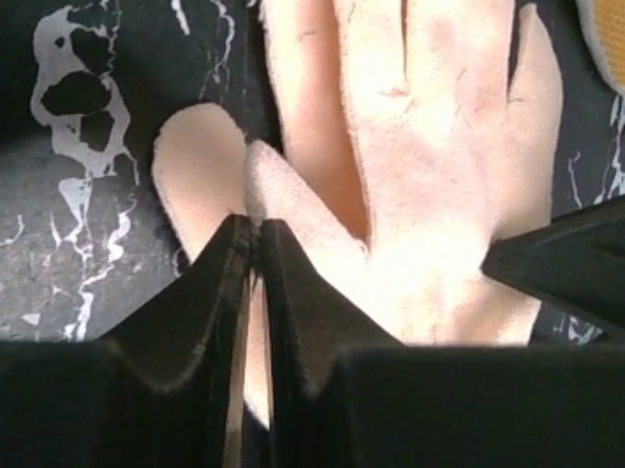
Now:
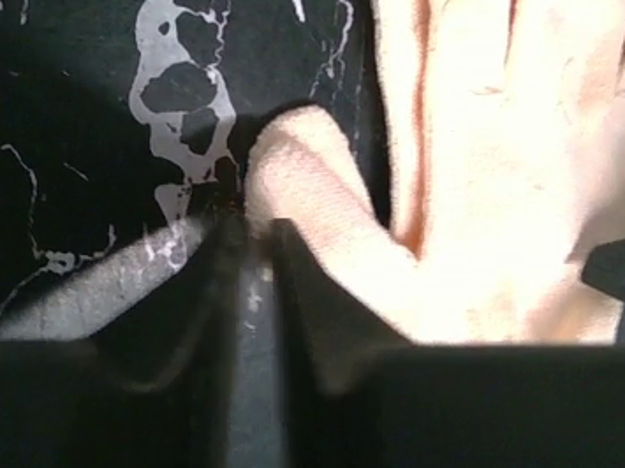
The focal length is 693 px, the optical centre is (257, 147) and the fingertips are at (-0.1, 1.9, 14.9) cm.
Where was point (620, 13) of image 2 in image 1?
[502, 31]
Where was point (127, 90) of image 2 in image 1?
[29, 96]
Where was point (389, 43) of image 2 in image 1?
[278, 50]
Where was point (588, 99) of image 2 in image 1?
[485, 107]
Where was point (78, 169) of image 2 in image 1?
out of view
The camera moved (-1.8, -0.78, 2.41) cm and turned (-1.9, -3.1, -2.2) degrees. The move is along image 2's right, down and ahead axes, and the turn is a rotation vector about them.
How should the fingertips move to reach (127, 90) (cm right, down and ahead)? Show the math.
Match in image 1: (29, 96)
Lens distortion: small
Without the rotation = (29, 96) rotated by (1.9, 3.1, 2.2) degrees = (72, 66)
Parallax in x = 72 - 127 = -55 px
Pixels from centre = 72 - 257 = -185 px
Depth = (focal length * move right - pixels from centre * move ahead) / parallax = (693 * (-1.8) - (-185) * 2.41) / (-55) = (-1247.4 - (-445.85)) / (-55) = -801.55 / (-55) = 14.6 cm
Right of the camera = (x - centre x) * depth / focal length = (127 - 257) * 14.6 / 693 = -2.7 cm
Down from the camera = (y - centre y) * depth / focal length = (90 - 147) * 14.6 / 693 = -1.2 cm
From the fingertips = (right, down, depth) - fingertips = (-2.7, -1.2, 14.6) - (-0.1, 1.9, 14.9) = (-2.6, -3.1, -0.3) cm
Between the fingers? no
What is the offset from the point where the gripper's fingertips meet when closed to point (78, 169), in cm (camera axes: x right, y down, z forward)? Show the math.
Match in image 1: out of view, so can't triangulate
Depth: about 13.9 cm
Right of the camera = (x - centre x) * depth / focal length = (78 - 257) * 13.9 / 693 = -3.6 cm
Down from the camera = (y - centre y) * depth / focal length = (169 - 147) * 13.9 / 693 = 0.4 cm
From the fingertips = (right, down, depth) - fingertips = (-3.6, 0.4, 13.9) - (-0.1, 1.9, 14.9) = (-3.5, -1.5, -1.0) cm
Between the fingers? maybe
